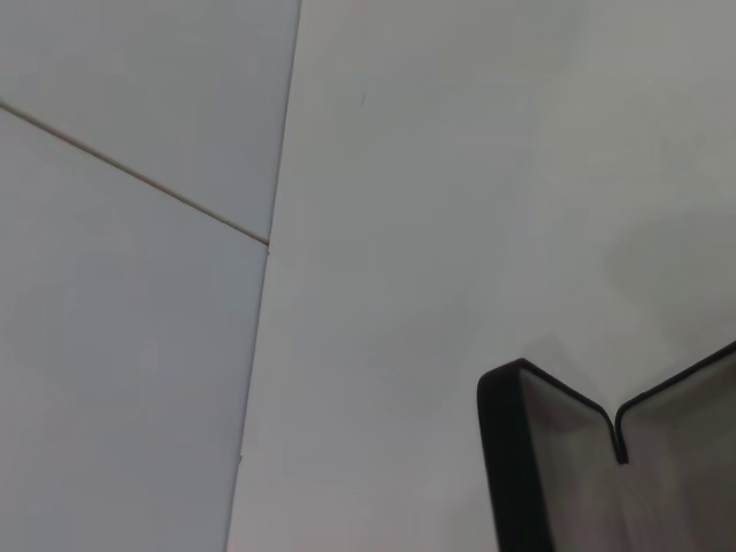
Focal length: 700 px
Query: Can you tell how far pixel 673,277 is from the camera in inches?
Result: About 10.0 inches
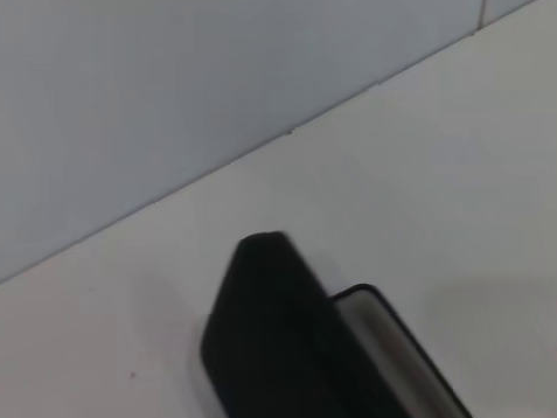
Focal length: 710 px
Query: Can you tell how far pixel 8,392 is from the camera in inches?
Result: About 11.1 inches
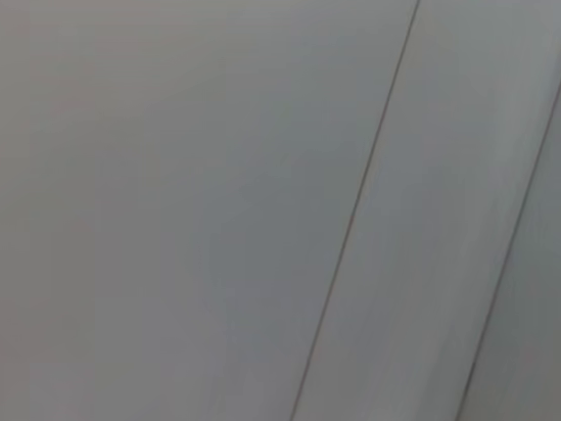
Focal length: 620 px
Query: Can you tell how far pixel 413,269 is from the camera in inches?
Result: About 27.1 inches
